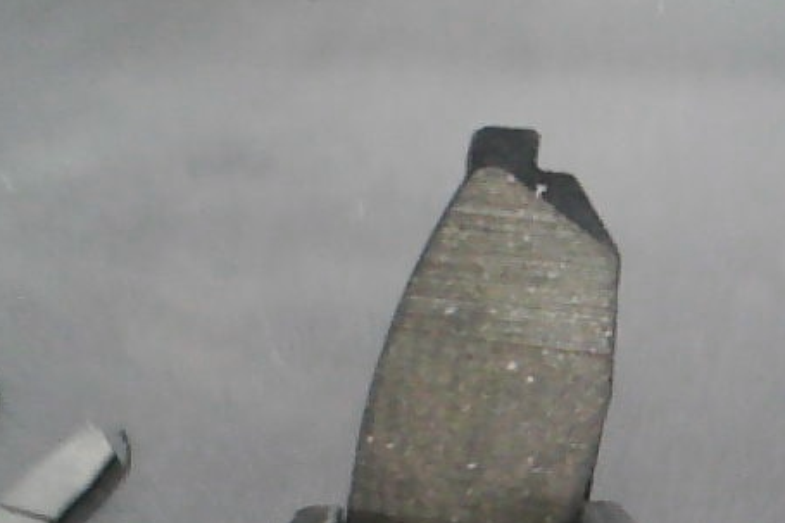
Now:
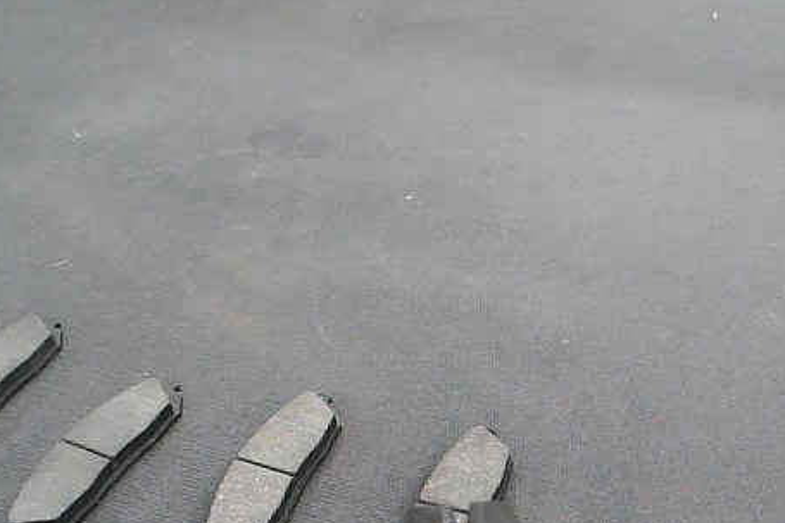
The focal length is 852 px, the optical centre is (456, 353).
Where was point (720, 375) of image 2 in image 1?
[705, 357]
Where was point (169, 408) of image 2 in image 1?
[115, 459]
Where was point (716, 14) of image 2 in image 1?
out of view
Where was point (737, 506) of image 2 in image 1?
[739, 496]
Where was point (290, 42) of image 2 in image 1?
[227, 66]
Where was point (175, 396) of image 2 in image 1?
[120, 445]
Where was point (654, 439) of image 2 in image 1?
[642, 433]
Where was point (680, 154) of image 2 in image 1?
[640, 134]
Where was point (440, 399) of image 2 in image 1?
hidden
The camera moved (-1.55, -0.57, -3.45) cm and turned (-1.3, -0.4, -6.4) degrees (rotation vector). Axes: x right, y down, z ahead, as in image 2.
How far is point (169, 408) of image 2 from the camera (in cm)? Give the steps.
Same point in image 1: (115, 459)
Lens distortion: small
With the camera's turn undone = (115, 459) rotated by (1.3, 0.4, 6.4) degrees = (114, 401)
Shift in x = 114 - 169 = -55 px
Pixels from centre = 114 - 456 = -342 px
Depth = (focal length · move right - pixels from centre · move ahead) / shift = (852 · (-1.55) - (-342) · (-3.45)) / (-55) = (-1320.6 - 1179.9) / (-55) = -2500.5 / (-55) = 45.5 cm
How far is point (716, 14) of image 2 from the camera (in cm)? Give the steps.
Same point in image 1: out of view, so can't triangulate
Depth ≈ 84.6 cm
